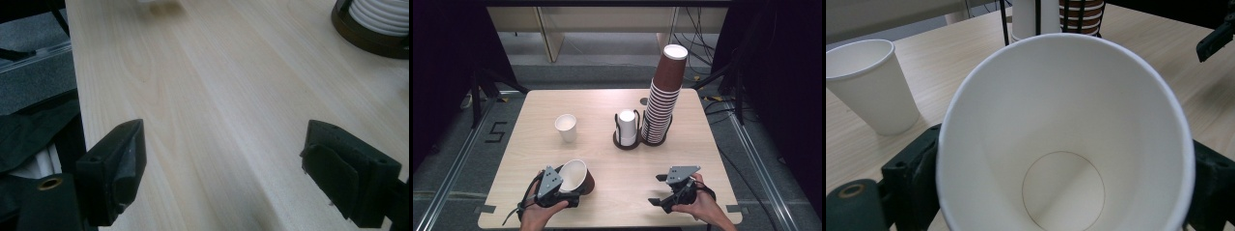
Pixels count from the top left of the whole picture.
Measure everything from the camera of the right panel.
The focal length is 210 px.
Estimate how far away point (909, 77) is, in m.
0.342
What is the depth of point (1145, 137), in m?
0.080
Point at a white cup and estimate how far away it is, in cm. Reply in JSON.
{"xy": [869, 85], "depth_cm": 19.9}
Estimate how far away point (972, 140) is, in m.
0.087
